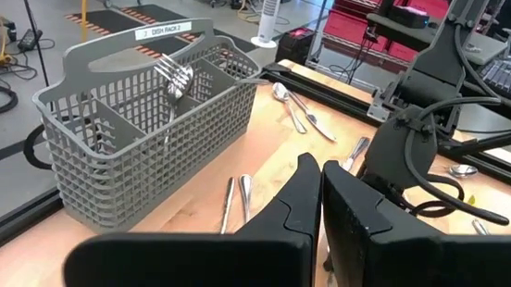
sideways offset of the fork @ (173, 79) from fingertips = 19 centimeters left
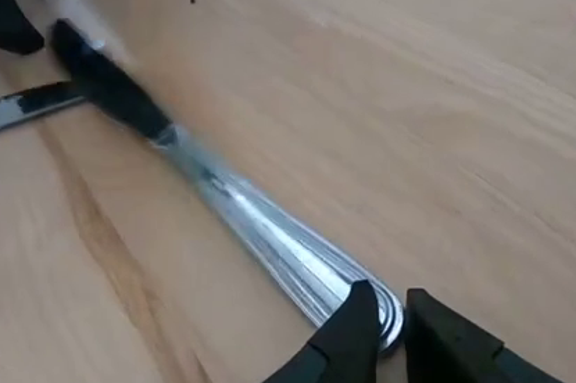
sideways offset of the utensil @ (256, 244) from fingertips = 3 centimeters left
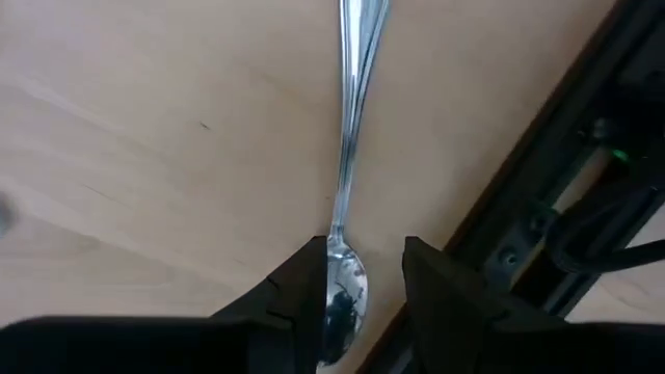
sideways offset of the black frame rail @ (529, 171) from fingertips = 7 centimeters right
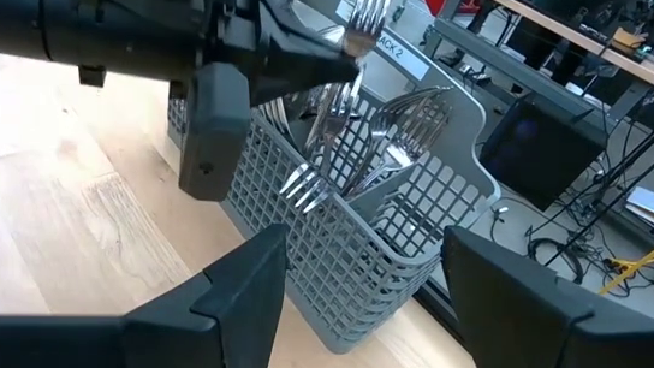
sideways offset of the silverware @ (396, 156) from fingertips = 4 centimeters right
